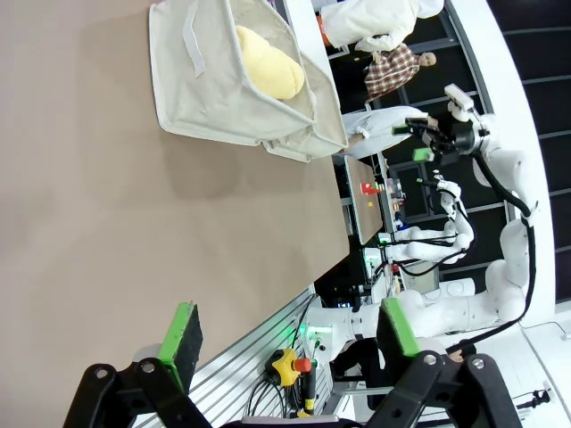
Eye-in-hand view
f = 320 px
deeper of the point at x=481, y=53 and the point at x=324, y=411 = point at x=481, y=53
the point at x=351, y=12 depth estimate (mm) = 1697
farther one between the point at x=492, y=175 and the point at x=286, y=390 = point at x=286, y=390
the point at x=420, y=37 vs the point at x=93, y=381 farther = point at x=420, y=37
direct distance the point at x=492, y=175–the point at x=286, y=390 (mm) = 775
